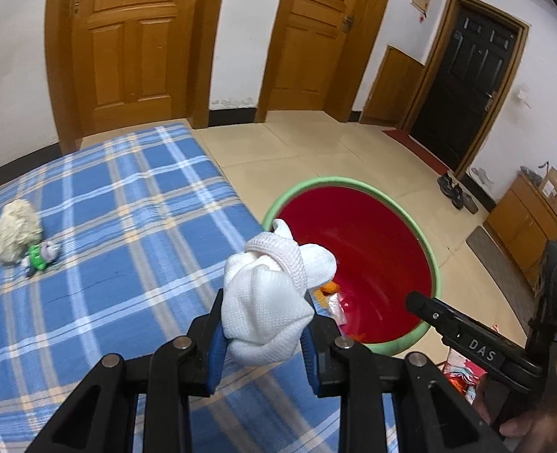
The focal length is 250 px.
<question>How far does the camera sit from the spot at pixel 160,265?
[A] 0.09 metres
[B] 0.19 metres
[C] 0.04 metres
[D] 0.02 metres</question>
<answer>B</answer>
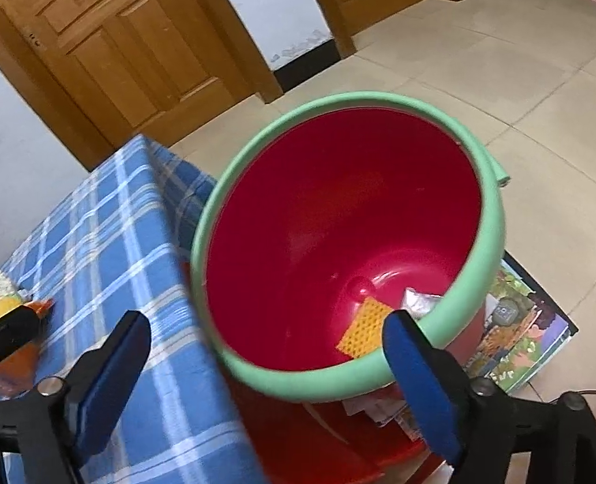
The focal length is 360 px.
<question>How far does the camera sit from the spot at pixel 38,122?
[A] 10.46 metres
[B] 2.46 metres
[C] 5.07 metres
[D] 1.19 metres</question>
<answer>D</answer>
